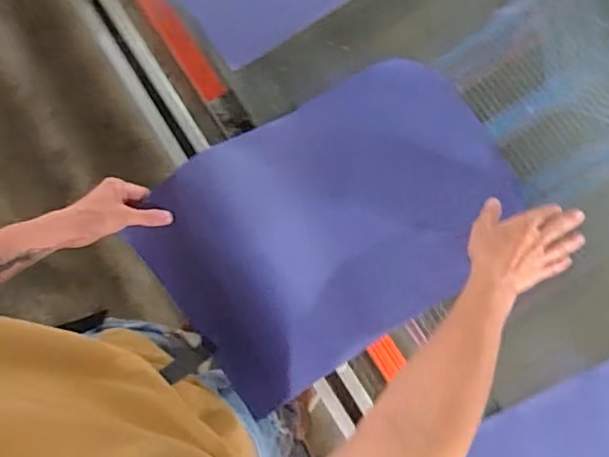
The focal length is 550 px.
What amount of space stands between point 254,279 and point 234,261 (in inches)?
1.41

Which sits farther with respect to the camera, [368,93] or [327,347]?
[368,93]

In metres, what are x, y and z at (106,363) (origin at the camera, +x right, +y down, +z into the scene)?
(-0.168, 0.115, 0.475)

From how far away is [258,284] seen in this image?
2.356 ft

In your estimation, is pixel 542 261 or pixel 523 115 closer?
pixel 542 261

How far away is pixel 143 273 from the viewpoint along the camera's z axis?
5.211 ft

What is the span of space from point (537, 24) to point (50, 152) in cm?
146.8

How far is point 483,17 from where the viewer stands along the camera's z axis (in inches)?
31.34

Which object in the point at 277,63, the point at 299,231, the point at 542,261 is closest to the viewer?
the point at 542,261

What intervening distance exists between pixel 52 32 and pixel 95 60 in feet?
0.55

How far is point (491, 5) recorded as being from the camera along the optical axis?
798 millimetres

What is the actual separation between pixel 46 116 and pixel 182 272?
1269mm

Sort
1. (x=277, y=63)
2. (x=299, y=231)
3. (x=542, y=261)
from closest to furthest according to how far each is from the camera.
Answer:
(x=542, y=261), (x=299, y=231), (x=277, y=63)

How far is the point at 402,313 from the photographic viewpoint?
2.299 ft

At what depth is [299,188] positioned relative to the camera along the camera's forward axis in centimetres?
74.0

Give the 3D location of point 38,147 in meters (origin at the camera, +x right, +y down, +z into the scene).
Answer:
(-0.819, -0.249, 1.735)

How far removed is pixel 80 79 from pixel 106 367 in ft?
4.97

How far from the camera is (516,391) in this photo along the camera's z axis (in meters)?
0.69

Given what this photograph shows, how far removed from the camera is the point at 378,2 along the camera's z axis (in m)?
0.81

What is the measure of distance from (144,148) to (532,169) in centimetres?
125.0

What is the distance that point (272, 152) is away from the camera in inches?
29.38

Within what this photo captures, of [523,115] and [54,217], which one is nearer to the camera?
[54,217]

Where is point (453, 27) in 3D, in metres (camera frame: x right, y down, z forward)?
(0.220, -0.296, 0.798)
